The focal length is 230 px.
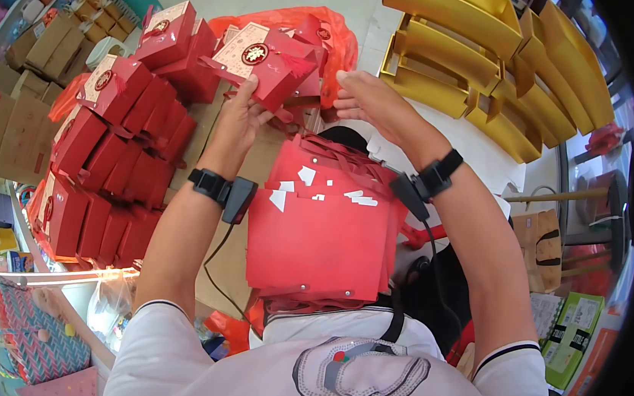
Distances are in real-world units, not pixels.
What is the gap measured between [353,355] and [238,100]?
395mm

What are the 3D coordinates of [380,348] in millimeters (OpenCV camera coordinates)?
(90, 198, 256)

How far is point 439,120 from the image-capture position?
1.239 feet

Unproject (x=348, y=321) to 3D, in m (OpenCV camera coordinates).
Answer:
(0.053, 0.188, 0.320)

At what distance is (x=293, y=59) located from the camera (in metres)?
0.342

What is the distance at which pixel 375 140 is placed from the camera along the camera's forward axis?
14.97 inches

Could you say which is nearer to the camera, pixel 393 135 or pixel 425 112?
pixel 393 135

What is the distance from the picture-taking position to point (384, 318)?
0.320 m

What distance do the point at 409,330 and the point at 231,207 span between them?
33.3cm

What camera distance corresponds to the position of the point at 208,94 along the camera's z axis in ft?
1.927

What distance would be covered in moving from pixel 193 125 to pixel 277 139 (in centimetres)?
27.3

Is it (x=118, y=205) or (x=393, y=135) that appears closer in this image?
(x=393, y=135)

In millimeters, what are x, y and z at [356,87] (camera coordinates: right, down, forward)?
(55, -144, 282)

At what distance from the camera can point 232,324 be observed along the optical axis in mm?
621

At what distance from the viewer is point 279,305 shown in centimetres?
38.4

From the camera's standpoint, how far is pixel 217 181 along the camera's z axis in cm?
31.1

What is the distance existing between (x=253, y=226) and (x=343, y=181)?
0.565ft

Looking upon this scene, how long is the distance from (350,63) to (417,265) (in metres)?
0.753

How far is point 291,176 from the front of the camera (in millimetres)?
392

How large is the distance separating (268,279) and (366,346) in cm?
19.8
